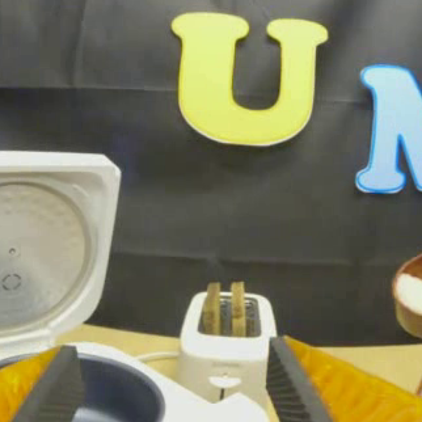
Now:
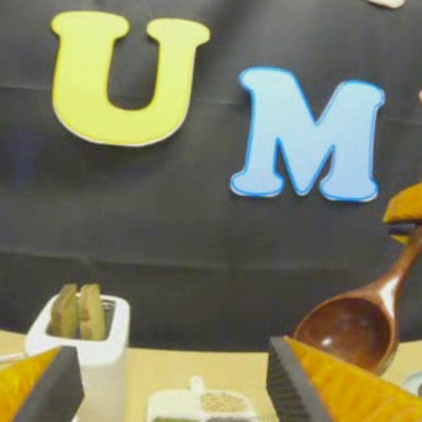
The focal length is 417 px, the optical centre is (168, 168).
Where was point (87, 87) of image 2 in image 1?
[212, 87]
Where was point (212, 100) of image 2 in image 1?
[334, 98]
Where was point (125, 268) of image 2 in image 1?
[252, 266]
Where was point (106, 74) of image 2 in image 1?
[231, 74]
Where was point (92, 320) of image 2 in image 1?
[242, 318]
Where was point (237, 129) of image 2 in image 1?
[361, 126]
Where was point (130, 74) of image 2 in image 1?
[253, 74]
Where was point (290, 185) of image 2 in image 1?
[411, 181]
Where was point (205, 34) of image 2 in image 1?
[323, 34]
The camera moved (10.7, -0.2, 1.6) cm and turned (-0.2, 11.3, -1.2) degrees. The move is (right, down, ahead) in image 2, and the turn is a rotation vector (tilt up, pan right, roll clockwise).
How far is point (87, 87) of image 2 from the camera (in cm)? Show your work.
Same point in image 1: (212, 87)
Lens distortion: too large to triangulate
Estimated depth ~ 90.3 cm
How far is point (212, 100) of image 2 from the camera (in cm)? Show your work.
Same point in image 1: (334, 98)
Lens distortion: too large to triangulate
Estimated depth ~ 91.5 cm
